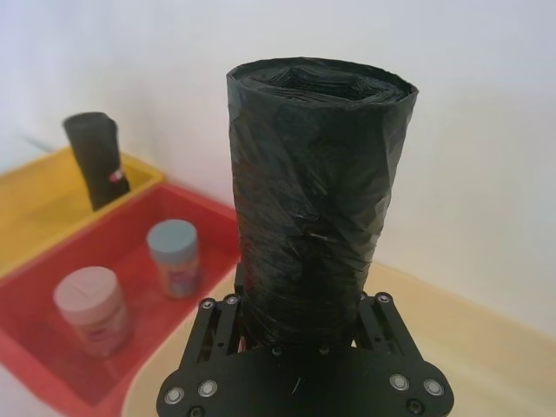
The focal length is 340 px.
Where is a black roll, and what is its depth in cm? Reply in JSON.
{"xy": [94, 156], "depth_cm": 38.4}
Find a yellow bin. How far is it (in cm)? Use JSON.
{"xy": [43, 195], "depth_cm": 49.1}
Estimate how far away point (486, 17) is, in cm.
20.9
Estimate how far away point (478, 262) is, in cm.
28.9
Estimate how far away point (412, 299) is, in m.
0.34
